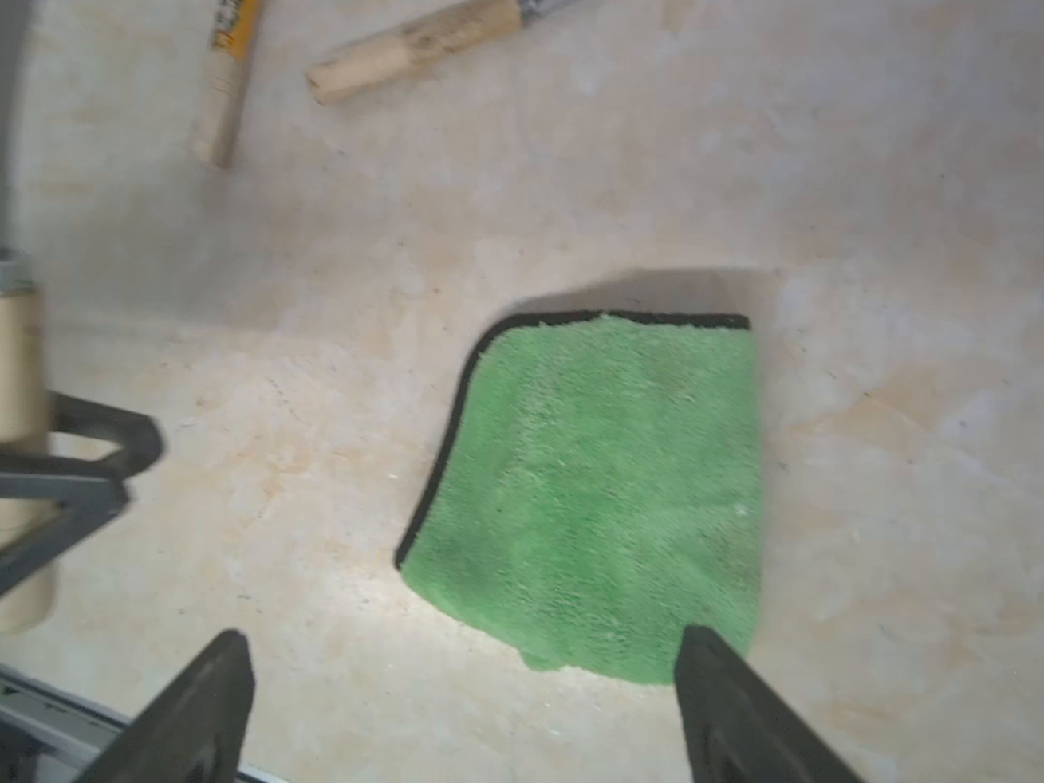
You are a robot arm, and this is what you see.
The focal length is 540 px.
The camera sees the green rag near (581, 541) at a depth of 23.2 cm.
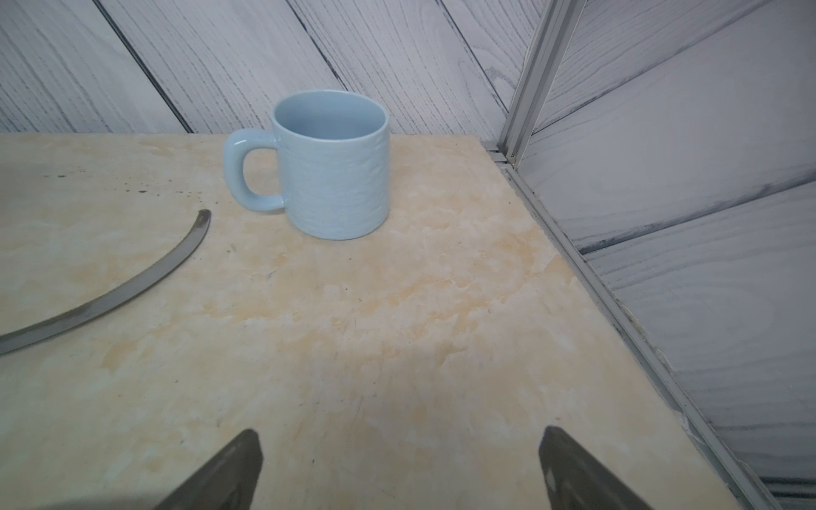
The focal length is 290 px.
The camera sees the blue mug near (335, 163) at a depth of 19.8 cm.
